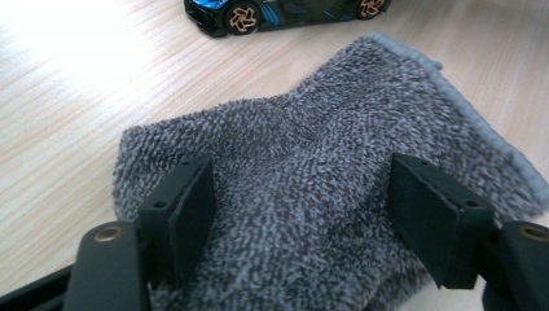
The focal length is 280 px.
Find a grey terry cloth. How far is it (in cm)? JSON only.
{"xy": [306, 250], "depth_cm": 8.7}
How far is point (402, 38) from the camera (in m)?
0.190
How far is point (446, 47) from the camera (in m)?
0.187
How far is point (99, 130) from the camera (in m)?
0.136
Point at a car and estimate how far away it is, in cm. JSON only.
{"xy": [223, 17], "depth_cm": 16.8}
